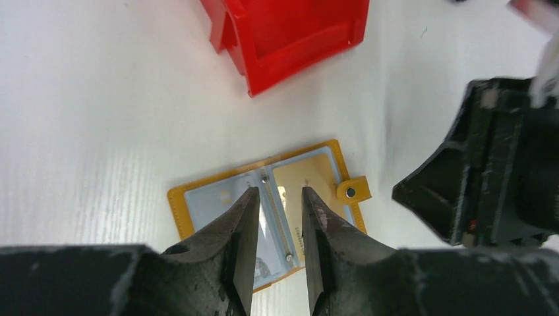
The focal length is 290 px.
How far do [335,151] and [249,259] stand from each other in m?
0.18

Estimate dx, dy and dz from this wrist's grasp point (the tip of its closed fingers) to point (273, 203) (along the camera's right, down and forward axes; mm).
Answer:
(-8, 21, 101)

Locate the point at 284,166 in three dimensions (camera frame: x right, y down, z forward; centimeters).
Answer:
(0.0, 0.6, 25.3)

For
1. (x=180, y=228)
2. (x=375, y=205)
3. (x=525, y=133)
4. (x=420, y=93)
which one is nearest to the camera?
(x=525, y=133)

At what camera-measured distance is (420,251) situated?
0.108 ft

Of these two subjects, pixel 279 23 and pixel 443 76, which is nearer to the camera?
pixel 279 23

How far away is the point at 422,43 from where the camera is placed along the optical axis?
31.9 centimetres

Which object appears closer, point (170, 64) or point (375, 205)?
point (170, 64)

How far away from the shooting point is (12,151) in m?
0.20

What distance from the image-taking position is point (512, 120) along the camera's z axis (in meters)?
0.14

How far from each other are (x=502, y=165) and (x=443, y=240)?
0.207ft

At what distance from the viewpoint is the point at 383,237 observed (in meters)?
0.28

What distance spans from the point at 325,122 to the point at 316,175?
5.4 centimetres

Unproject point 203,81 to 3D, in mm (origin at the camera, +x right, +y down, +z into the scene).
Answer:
(-69, -66, 242)

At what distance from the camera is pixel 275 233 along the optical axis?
24.8cm

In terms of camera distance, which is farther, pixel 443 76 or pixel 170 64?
pixel 443 76

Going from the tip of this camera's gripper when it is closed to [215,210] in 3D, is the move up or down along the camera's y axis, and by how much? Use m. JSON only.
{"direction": "down", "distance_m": 0.024}

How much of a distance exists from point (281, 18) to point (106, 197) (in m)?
0.21

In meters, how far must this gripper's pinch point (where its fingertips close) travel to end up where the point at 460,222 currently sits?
0.11

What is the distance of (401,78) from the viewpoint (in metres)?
0.31

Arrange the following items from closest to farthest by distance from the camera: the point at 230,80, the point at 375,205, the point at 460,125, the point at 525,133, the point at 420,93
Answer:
the point at 525,133
the point at 460,125
the point at 230,80
the point at 375,205
the point at 420,93

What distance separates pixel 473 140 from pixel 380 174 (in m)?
0.13

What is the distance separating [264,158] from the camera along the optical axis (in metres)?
0.25

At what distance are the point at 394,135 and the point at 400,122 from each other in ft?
0.06

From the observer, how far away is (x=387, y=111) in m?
0.30

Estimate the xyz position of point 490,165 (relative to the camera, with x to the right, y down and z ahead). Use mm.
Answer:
(108, 3, 148)

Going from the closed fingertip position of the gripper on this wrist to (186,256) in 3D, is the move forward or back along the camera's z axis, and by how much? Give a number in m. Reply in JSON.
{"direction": "back", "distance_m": 0.084}
